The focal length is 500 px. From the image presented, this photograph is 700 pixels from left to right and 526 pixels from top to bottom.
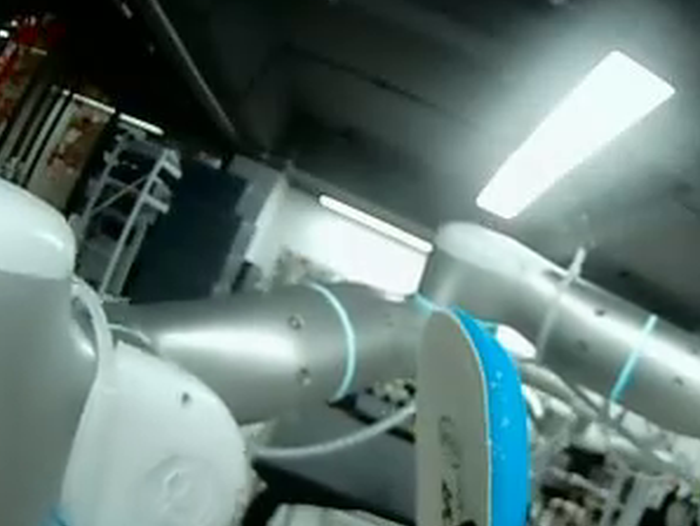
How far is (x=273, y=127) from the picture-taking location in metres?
4.86

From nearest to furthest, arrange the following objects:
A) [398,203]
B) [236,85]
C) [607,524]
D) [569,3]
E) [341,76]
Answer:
[607,524]
[569,3]
[341,76]
[236,85]
[398,203]

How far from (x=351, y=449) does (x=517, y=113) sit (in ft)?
7.50

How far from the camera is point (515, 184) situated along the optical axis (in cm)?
244.6

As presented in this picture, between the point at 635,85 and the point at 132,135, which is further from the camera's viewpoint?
the point at 132,135

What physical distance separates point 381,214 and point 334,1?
226.4 centimetres

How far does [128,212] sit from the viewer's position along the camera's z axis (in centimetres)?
381.8

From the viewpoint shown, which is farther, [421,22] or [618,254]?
[618,254]

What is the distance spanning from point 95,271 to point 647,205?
4072 millimetres

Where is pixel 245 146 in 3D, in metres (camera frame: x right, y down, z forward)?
(-1.142, -1.228, 5.097)

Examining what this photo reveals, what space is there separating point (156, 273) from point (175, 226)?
0.19m

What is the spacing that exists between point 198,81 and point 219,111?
0.45m

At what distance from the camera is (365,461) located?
6.040ft

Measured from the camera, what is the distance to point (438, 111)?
345.1cm

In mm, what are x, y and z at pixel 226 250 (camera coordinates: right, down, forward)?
(-484, -62, 1903)

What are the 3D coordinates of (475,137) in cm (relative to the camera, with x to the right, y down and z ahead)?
(86.8, -93.5, 348.5)

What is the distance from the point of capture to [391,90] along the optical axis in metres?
3.51

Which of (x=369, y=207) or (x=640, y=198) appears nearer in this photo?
(x=640, y=198)

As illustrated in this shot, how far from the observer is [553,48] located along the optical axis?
7.636 feet

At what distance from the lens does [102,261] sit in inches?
142.13

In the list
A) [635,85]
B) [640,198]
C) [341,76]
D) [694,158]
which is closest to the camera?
[635,85]

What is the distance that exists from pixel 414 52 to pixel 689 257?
2517 mm

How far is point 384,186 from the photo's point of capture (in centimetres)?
479.2
